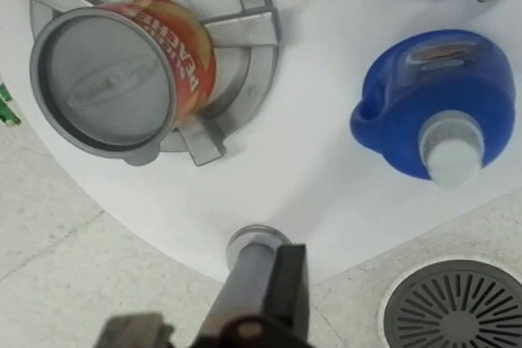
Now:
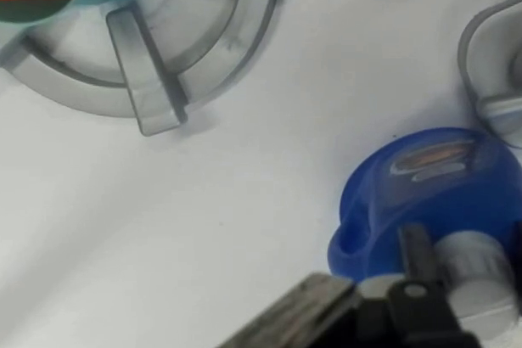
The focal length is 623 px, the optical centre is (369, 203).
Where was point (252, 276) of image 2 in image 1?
out of view
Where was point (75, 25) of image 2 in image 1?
out of view
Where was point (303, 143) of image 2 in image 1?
out of view
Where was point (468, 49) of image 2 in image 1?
out of view
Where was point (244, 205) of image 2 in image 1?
out of view
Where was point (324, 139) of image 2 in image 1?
out of view
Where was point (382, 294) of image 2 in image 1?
on the gripper
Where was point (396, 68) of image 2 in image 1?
out of view
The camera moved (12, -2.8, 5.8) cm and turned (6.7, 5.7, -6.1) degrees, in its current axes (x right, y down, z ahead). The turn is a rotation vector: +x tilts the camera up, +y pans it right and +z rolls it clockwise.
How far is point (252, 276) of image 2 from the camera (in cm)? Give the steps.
Same point in image 1: out of view, so can't triangulate
Depth ~ 29.7 cm
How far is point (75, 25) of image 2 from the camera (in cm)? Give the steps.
Same point in image 1: out of view, so can't triangulate
Depth ~ 25.5 cm
